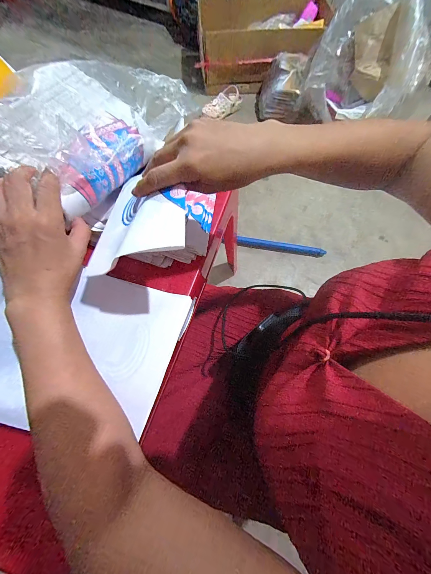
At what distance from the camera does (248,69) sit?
1202mm

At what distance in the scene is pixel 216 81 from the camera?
50.53 inches

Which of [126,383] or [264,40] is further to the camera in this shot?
[264,40]

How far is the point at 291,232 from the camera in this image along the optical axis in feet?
3.366

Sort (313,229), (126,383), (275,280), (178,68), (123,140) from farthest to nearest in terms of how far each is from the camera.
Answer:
(178,68)
(313,229)
(275,280)
(123,140)
(126,383)

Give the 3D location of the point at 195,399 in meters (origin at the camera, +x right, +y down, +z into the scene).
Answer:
(-0.039, 0.218, 0.443)

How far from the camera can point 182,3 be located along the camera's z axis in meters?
1.490

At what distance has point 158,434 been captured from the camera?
1.251 feet

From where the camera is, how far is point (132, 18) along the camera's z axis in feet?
5.754

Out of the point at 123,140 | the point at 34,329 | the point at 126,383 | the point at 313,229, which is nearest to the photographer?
the point at 34,329

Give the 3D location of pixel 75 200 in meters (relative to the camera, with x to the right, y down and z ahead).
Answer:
(-0.172, -0.106, 0.280)

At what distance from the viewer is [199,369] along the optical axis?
480 millimetres

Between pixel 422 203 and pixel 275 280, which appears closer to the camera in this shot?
pixel 422 203

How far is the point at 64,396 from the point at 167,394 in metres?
0.270

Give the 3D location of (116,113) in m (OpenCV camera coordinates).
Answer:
(-0.146, -0.255, 0.335)

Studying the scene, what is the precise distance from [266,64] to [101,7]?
161.8 centimetres

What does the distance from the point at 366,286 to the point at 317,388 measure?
0.112 meters

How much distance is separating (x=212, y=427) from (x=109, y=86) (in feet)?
1.902

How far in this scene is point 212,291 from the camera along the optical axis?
1.914 ft

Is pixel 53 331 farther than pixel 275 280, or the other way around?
pixel 275 280

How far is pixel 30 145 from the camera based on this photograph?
26.5 centimetres

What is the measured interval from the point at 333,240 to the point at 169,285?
87.9 cm

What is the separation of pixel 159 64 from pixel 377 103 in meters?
1.271
